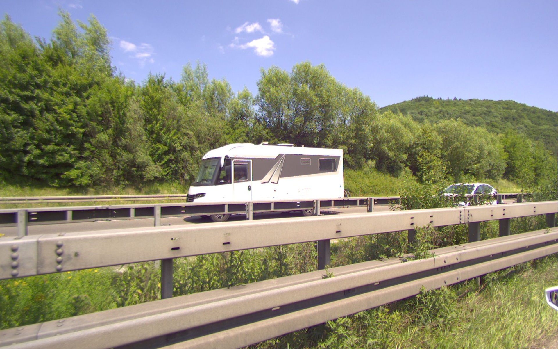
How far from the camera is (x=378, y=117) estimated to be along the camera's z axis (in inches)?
1434

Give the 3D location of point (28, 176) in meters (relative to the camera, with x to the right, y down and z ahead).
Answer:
(-16.58, 0.00, 18.79)

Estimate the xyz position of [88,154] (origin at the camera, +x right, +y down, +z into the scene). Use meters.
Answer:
(-13.00, -1.45, 19.32)

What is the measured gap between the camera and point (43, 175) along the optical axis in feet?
60.2

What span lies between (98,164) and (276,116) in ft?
56.1

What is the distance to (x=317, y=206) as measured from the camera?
5.02 m

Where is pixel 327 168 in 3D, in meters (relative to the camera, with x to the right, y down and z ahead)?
(2.14, -0.35, 13.15)

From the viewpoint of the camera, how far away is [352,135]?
111 ft

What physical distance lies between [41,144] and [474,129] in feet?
196

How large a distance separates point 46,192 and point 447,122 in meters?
47.7

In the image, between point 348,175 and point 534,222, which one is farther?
point 348,175

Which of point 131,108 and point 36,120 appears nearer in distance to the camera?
point 36,120

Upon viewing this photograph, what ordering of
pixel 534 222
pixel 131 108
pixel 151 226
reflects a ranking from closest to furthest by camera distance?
pixel 534 222
pixel 151 226
pixel 131 108

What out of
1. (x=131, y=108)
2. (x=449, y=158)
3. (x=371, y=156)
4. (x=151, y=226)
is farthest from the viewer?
(x=449, y=158)

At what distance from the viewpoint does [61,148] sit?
18.7m

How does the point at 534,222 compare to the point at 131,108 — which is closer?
the point at 534,222

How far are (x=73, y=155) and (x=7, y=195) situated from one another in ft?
17.5

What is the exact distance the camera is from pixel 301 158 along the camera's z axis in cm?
1238

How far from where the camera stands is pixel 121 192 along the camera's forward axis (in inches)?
782

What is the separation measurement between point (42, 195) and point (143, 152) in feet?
23.0

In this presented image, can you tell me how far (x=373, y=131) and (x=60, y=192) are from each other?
32.3 metres

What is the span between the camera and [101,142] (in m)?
20.2

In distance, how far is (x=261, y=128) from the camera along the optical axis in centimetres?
2879
